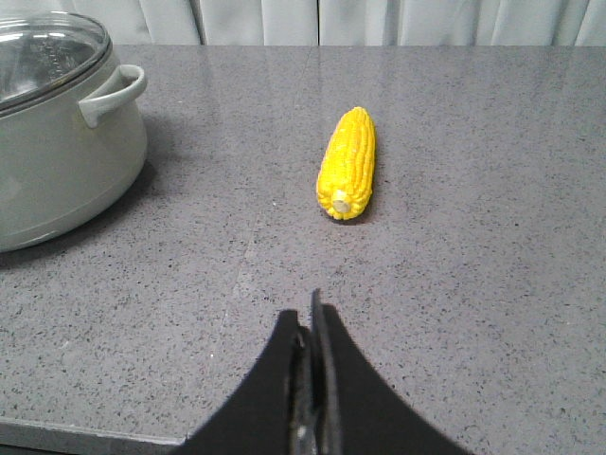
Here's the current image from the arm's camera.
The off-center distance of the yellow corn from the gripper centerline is 3.3 cm right.
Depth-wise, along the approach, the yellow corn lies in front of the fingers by 29.3 cm.
